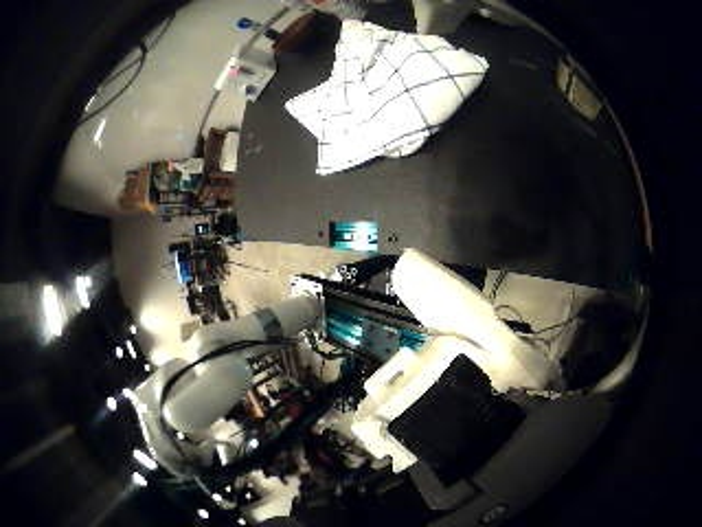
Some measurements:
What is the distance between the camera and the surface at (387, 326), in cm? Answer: 33.4 cm.
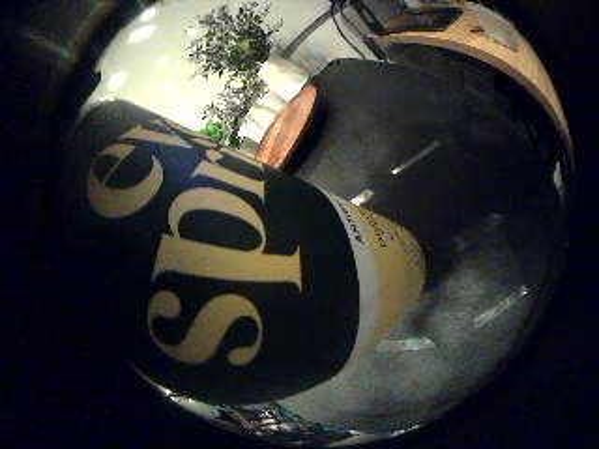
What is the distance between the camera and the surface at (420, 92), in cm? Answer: 11.9 cm.
